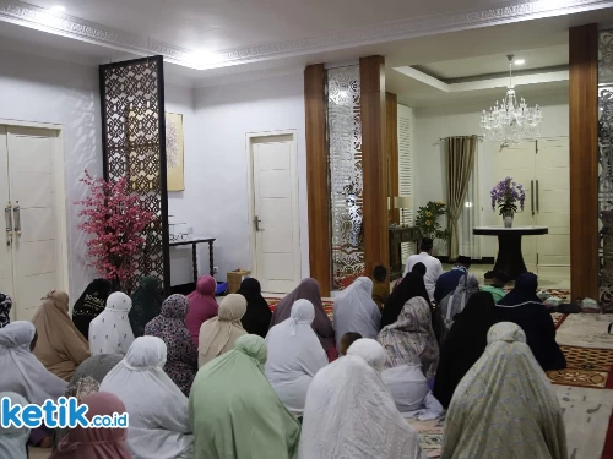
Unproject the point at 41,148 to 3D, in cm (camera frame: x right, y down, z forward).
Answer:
(-300, -91, 685)

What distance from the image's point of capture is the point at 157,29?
6854mm

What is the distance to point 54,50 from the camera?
6828 mm

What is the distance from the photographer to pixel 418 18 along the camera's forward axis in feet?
22.2

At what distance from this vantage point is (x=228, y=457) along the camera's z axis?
2.66 metres

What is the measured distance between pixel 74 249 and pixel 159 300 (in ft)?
8.42

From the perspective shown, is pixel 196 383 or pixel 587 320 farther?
pixel 587 320

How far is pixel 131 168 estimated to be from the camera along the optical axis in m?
7.28

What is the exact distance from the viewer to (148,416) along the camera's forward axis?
2.84m

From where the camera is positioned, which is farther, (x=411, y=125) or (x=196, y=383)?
(x=411, y=125)

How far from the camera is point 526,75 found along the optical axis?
1003 centimetres

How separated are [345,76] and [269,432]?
19.4ft

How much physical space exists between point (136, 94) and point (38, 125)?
1.15 meters

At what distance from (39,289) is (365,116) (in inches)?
172

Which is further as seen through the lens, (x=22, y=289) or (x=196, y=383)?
(x=22, y=289)

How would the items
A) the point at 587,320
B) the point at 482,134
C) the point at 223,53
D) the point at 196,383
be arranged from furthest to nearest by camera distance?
the point at 482,134, the point at 223,53, the point at 587,320, the point at 196,383

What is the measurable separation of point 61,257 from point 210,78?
3.37 m

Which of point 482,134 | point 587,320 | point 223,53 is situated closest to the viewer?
point 587,320

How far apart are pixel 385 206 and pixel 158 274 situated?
2.91m

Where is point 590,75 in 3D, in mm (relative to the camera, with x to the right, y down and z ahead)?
(3036, -1654, 6707)

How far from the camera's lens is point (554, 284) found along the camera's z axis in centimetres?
876

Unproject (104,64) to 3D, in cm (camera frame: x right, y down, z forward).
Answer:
(-245, -201, 739)

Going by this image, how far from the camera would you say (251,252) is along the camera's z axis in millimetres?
8782
